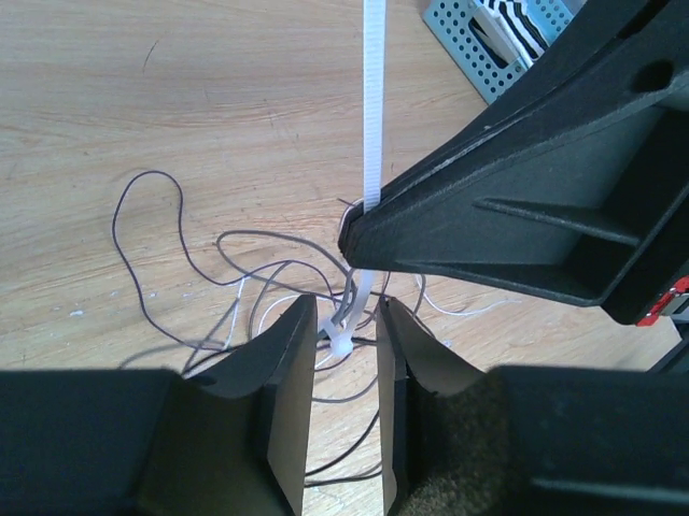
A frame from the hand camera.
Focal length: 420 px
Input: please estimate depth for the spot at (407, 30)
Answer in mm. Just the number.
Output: 577
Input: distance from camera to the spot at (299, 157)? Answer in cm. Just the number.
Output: 43.7
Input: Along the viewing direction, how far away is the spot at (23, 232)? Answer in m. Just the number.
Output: 0.307
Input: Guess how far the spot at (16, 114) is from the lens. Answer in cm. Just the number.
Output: 32.8
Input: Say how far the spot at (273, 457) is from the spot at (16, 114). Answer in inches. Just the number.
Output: 15.3
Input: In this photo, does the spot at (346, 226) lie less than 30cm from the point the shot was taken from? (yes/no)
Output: Yes.
